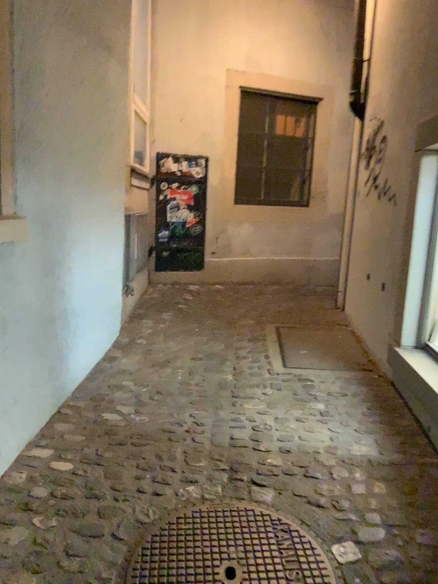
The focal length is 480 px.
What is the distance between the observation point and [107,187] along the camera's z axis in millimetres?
3145

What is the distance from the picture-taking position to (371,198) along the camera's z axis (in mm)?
3639

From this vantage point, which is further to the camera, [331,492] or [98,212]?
[98,212]

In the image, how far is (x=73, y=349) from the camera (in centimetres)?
273

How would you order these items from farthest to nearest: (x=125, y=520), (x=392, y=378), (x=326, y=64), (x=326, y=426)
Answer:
(x=326, y=64)
(x=392, y=378)
(x=326, y=426)
(x=125, y=520)

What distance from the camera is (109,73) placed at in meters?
3.09

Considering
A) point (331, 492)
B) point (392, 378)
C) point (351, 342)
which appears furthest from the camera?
point (351, 342)

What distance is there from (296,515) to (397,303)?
1525 millimetres

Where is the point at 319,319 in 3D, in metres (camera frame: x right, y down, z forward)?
(0.90, 0.30, 4.29)

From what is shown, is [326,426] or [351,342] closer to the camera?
[326,426]

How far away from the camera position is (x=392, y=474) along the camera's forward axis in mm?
2090

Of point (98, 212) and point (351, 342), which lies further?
point (351, 342)

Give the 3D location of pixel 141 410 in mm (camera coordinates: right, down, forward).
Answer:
(-412, 673, 2594)

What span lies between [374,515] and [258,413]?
908 mm

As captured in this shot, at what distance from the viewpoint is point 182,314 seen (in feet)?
14.2

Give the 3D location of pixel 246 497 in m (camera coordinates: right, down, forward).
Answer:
(0.11, 0.86, 1.96)

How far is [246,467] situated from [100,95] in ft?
7.49

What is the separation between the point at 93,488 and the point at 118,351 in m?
1.46

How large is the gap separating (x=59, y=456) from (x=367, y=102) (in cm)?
330

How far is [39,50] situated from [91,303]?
4.77 feet

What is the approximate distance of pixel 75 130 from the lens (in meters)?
2.58

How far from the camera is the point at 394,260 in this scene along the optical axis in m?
2.99

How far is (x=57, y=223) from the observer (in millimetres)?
2402
